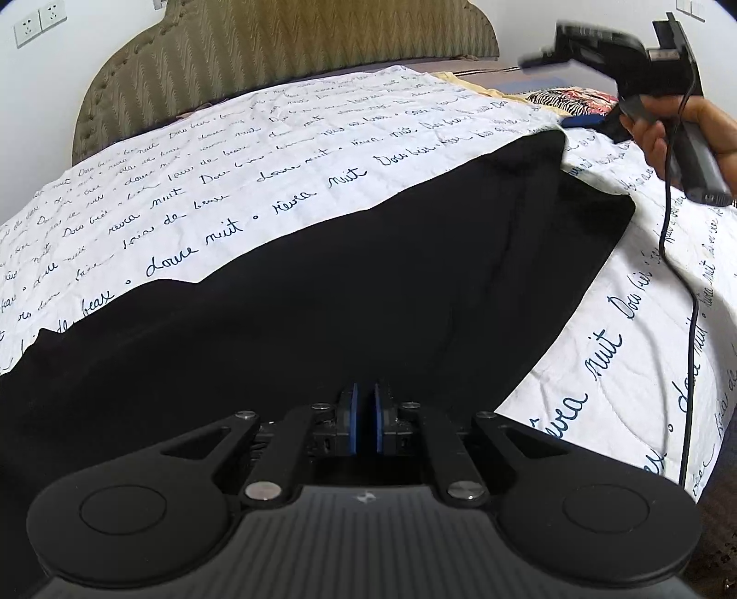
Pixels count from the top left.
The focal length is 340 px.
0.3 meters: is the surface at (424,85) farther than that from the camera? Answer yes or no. yes
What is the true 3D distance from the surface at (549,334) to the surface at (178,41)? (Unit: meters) The surface at (178,41) lies at a distance from the surface at (549,334) of about 1.128 meters.
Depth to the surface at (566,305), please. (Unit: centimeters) The range from the camera to the surface at (566,305) is 19.2 centimeters.
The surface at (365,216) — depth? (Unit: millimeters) The camera sees the surface at (365,216) at a depth of 249 millimeters.
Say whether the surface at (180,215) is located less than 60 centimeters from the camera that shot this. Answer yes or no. yes
